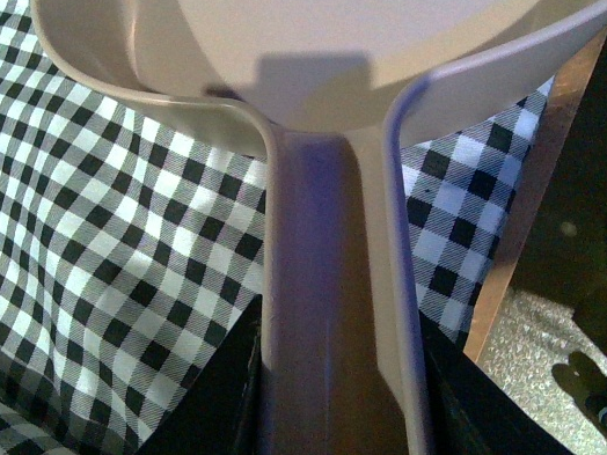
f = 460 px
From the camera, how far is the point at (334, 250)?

9.9 centimeters

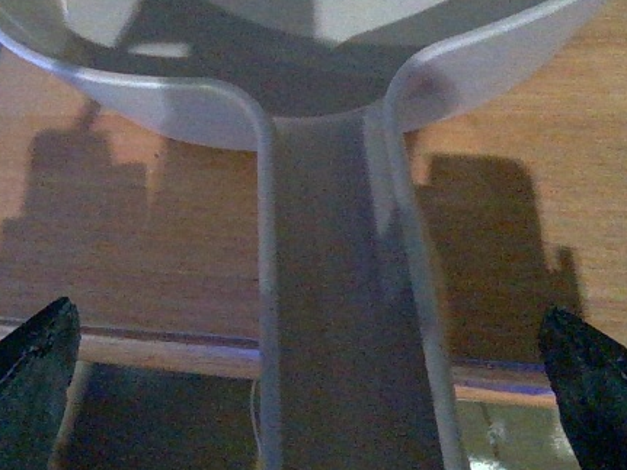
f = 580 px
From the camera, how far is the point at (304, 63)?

19.3 centimeters

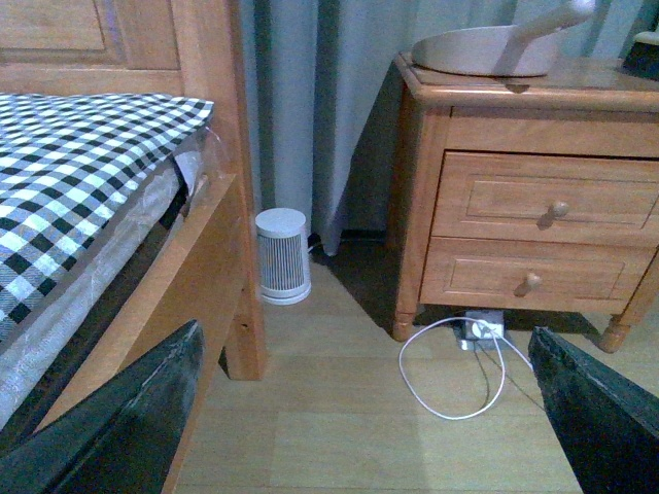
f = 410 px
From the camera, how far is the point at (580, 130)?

58.0 centimeters

